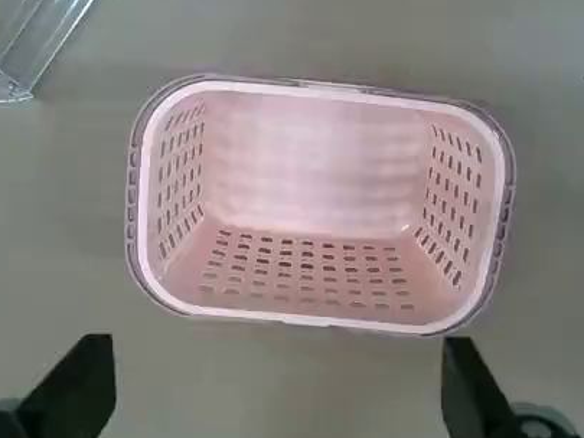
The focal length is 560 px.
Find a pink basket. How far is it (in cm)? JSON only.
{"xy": [294, 202], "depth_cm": 61.2}
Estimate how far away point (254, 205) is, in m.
0.61
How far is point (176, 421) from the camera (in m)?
0.67
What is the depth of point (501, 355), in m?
0.66
